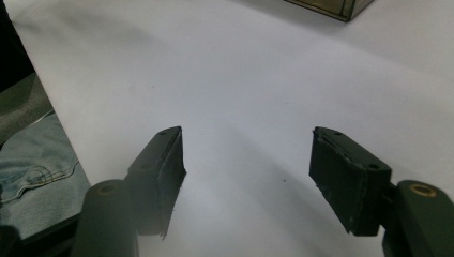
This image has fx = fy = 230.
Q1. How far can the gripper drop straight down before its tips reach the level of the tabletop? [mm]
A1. The tips are 35 mm up.

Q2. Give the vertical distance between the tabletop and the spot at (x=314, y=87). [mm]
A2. Its height is 0 mm.

